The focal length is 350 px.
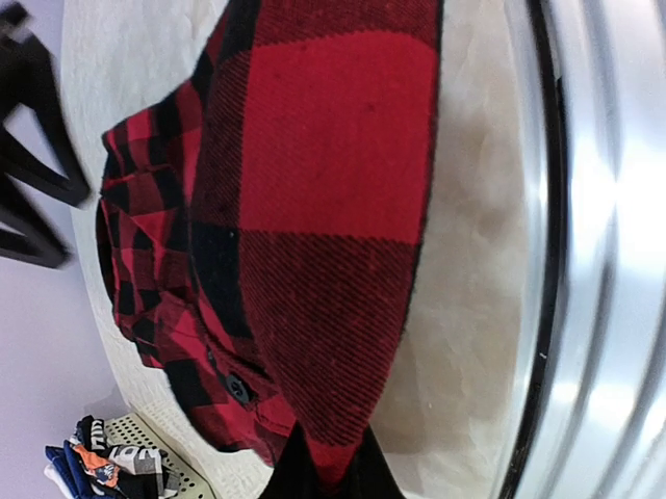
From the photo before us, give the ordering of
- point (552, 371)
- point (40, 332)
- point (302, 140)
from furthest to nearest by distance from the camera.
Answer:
1. point (40, 332)
2. point (552, 371)
3. point (302, 140)

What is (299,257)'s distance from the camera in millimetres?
62

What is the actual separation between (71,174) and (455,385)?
210mm

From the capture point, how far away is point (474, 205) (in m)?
0.129

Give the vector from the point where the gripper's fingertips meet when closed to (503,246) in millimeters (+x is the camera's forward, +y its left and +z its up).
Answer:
(33, -66, 52)

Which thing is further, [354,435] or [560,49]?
[560,49]

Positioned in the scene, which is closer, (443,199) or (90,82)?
(443,199)

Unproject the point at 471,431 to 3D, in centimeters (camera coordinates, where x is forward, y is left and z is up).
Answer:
(14.9, -7.0, -9.3)

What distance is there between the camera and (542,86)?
0.102 metres

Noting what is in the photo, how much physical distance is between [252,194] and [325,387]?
38mm

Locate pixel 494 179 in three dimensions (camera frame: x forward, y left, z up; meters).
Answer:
(0.122, -0.062, 0.024)

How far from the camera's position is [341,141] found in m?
0.058

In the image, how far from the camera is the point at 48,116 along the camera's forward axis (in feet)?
0.375

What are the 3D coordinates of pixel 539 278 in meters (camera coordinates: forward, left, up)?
(0.119, -0.079, -0.013)

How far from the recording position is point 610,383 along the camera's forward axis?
0.343 ft

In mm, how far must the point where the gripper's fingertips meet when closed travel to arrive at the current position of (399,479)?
141

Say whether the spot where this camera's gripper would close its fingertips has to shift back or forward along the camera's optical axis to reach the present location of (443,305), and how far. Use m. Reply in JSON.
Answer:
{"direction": "forward", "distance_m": 0.054}

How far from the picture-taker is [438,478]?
168mm

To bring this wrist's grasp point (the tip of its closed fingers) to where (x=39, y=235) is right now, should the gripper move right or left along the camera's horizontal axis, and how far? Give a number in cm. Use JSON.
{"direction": "left", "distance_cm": 11.4}

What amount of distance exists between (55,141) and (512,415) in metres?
0.243

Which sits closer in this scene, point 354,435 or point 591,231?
point 354,435

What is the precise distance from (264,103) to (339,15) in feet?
0.073

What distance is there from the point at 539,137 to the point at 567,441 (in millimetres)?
132

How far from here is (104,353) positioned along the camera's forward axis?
620 millimetres

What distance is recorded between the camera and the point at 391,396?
176 millimetres

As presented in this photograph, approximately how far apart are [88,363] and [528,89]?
0.810m

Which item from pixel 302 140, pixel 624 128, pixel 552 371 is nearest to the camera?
pixel 302 140
